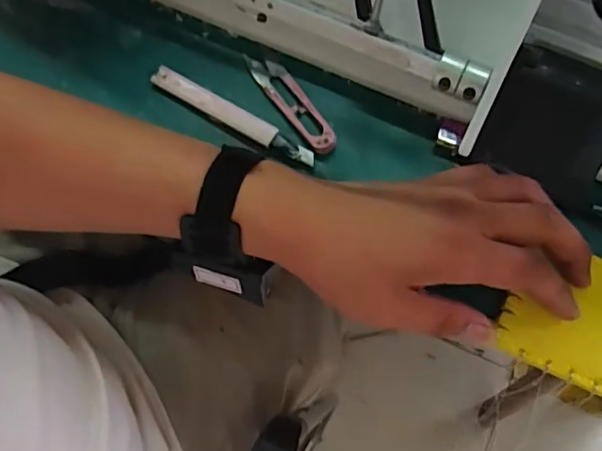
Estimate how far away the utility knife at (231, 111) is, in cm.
41.4
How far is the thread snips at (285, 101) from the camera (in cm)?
41.7
